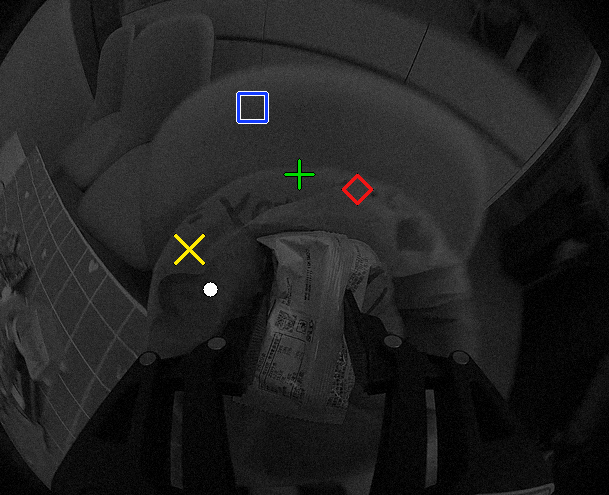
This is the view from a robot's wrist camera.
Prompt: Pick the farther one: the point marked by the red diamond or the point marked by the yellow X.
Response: the point marked by the red diamond

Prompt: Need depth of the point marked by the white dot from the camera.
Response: roughly 11.2 centimetres

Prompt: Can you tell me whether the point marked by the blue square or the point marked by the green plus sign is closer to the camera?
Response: the point marked by the blue square

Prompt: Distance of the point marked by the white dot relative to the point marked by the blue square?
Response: roughly 12.2 centimetres

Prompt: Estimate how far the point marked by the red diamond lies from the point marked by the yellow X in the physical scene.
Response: roughly 11.8 centimetres

